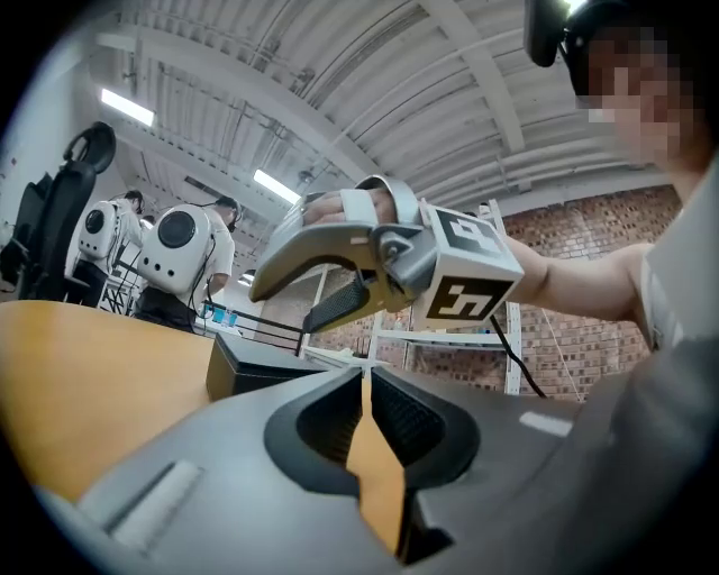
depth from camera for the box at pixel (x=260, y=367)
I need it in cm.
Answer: Around 16.2 centimetres.
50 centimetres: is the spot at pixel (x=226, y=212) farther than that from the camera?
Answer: yes
